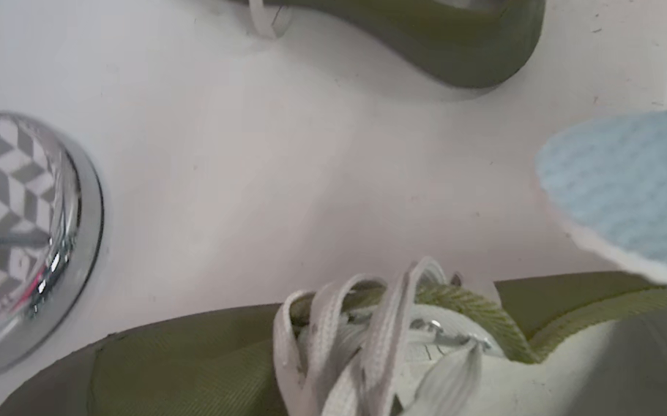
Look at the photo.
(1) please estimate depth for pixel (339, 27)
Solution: 30 centimeters
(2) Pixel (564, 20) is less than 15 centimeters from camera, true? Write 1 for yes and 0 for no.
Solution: 0
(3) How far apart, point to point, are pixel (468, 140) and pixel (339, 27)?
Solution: 10 centimeters
